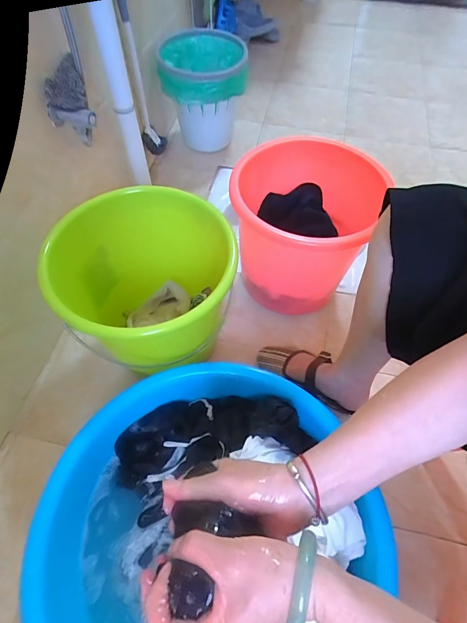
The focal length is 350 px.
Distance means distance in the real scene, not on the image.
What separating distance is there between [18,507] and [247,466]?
56.0 cm

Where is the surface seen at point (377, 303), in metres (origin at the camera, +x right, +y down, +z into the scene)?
(0.201, -0.011, 0.481)

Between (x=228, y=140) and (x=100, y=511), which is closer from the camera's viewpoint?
(x=100, y=511)

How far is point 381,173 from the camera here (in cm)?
71.5

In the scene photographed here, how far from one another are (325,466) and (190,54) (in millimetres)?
1260

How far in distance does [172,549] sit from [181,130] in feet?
3.846

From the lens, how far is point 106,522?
0.557 metres

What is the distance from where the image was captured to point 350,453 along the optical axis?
0.307m

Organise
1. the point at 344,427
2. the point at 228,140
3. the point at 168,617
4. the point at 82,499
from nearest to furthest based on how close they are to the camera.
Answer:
the point at 168,617 → the point at 344,427 → the point at 82,499 → the point at 228,140

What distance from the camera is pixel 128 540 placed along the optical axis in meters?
0.549

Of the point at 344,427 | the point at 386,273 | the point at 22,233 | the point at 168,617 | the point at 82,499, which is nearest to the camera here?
the point at 168,617

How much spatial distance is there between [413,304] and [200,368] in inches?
13.61

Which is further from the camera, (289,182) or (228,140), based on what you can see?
(228,140)

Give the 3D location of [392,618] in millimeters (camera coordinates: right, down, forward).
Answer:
(109, 210, 237)

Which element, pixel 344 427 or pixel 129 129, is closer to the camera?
pixel 344 427

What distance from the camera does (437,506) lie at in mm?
632

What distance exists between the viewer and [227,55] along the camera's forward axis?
1025 millimetres

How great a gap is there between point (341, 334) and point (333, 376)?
0.620 ft

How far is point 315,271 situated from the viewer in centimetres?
65.5

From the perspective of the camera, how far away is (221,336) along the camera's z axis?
827mm

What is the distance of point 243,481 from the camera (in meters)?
0.311

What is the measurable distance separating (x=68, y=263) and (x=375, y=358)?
2.012ft

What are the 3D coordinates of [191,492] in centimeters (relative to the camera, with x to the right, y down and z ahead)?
(-3.8, 16.5, 31.6)
